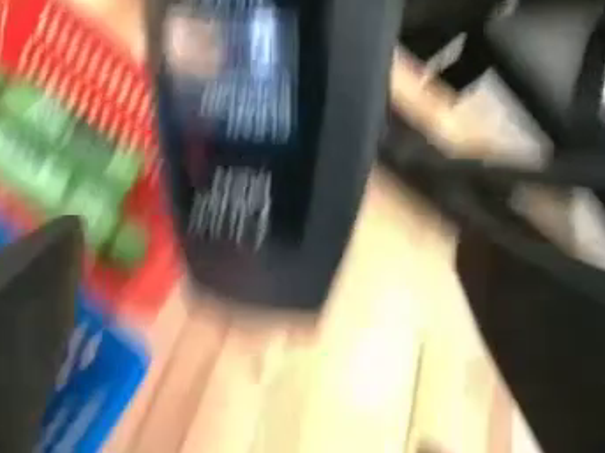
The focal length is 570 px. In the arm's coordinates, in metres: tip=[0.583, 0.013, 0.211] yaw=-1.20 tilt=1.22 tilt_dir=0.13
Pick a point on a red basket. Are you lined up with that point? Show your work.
Red basket: at (22, 30)
Where the gripper would land if lowered vertically: (272, 242)
Error right in the image ≈ -0.054 m
Error up in the image ≈ 0.194 m
Image right, in the arm's axes = (cos(yaw), sin(yaw)) = (cos(-1.20), sin(-1.20)) = (0.362, -0.932)
Image up, in the arm's axes = (-sin(yaw), cos(yaw)) = (0.932, 0.362)
Move = error right × image right + error up × image up = -0.054 × (0.362, -0.932) + 0.194 × (0.932, 0.362) = (0.161, 0.121) m
Target = tip + move = (0.583, 0.013) + (0.161, 0.121) = (0.744, 0.134) m
Distance to move = √(0.161² + 0.121²) = 0.201 m
Lined up (within 0.02 m)? 0.201 ≥ 0.02, so no
